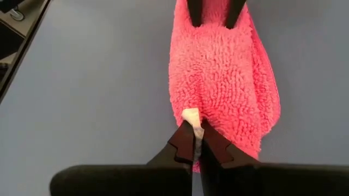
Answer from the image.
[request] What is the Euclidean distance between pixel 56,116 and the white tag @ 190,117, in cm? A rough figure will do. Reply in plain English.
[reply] About 14 centimeters.
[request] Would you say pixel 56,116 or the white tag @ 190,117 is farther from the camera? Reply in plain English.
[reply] It would be pixel 56,116.
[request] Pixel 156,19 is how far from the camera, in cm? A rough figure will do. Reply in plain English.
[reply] Somewhere near 18 centimeters.
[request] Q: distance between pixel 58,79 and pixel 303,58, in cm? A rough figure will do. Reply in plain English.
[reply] Approximately 22 centimeters.
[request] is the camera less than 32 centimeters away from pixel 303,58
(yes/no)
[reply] yes
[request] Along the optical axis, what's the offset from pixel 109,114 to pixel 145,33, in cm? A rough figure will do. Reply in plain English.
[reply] 3 centimeters, approximately.
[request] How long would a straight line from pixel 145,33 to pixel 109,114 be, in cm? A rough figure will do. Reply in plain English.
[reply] Around 9 centimeters.
